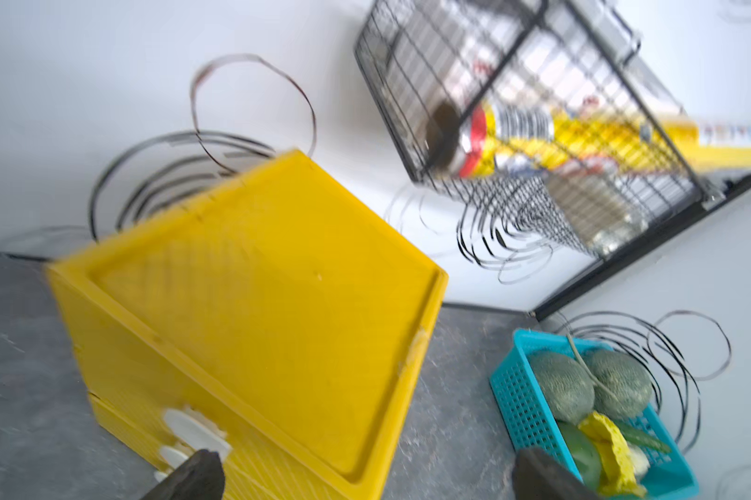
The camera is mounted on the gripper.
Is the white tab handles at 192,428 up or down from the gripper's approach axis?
Move down.

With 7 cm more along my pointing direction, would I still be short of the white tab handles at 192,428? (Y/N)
N.

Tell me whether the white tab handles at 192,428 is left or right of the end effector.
Left, I think.

